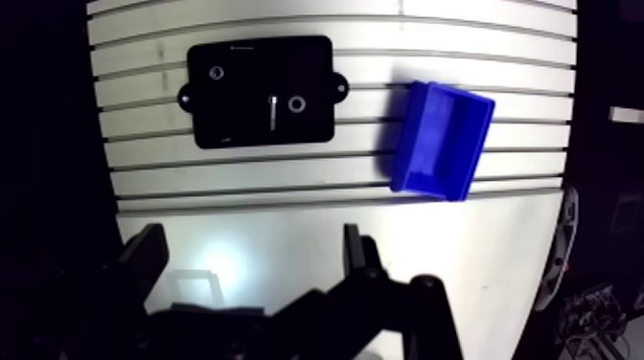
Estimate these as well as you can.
- point column 300, row 277 camera depth: 0.60 metres
- measured depth of point column 179, row 240: 0.57 metres
- estimated depth of point column 622, row 161: 1.58 metres
- nearest pick (point column 241, row 150, point column 617, row 146): point column 241, row 150
- point column 352, row 208 distance from viewpoint: 0.56 metres
- point column 362, row 74 z-depth: 0.50 metres
